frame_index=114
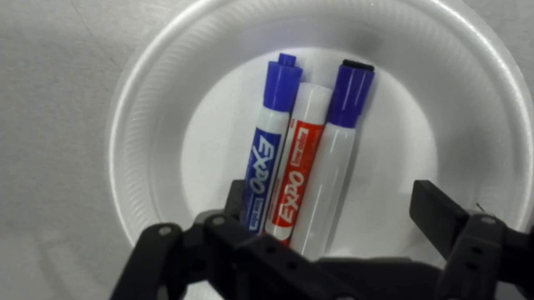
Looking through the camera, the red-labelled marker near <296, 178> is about 16.7 cm away.
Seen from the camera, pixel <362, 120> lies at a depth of 17.1 cm.
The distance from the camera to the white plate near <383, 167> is 17.8 cm.
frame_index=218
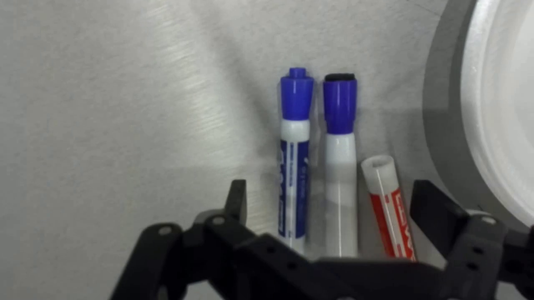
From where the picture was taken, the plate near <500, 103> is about 15.6 cm away.
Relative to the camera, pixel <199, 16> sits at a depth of 17.1 cm.
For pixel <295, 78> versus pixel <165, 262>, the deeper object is pixel <295, 78>.
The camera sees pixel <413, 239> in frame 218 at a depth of 20.9 cm.
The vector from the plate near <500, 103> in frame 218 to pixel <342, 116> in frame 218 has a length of 7.9 cm.
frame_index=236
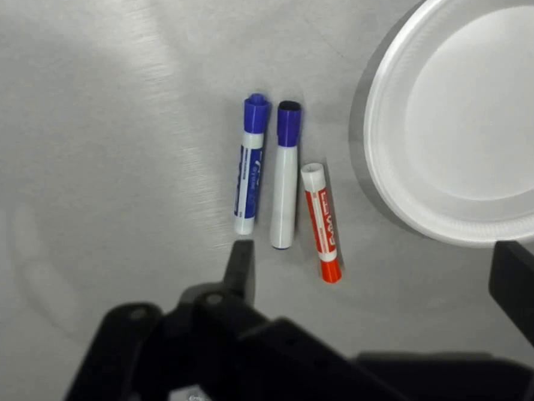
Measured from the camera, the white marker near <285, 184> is 36.7 cm away.
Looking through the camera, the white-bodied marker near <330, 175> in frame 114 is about 16.7 cm away.
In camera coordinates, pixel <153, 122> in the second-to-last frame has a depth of 19.3 cm.
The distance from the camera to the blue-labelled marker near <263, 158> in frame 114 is 16.5 cm.
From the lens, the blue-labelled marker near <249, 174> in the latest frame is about 35.4 cm away.
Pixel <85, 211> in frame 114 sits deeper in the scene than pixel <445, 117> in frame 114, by 5.6 cm.
